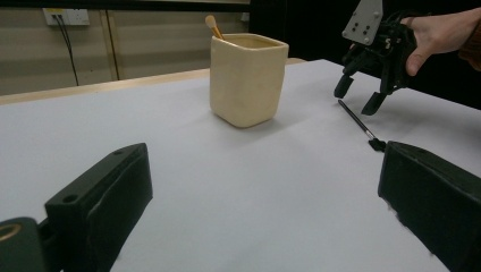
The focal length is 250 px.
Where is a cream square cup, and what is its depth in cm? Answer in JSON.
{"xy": [247, 54], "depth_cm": 28.2}
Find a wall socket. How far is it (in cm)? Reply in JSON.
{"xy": [74, 16], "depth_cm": 113.7}
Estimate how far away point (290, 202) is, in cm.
23.8
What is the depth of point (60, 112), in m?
0.337
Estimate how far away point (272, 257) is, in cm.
18.8
